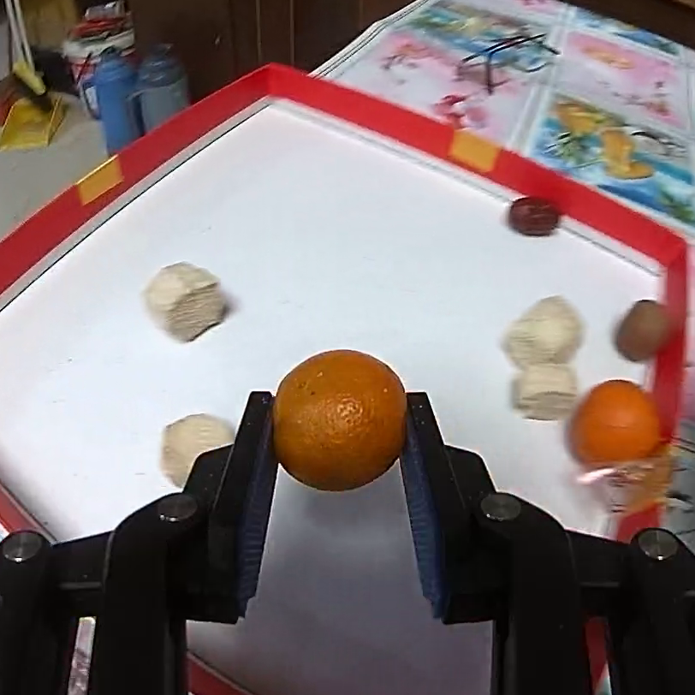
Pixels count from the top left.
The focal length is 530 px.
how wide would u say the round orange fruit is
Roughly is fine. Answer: 3 cm
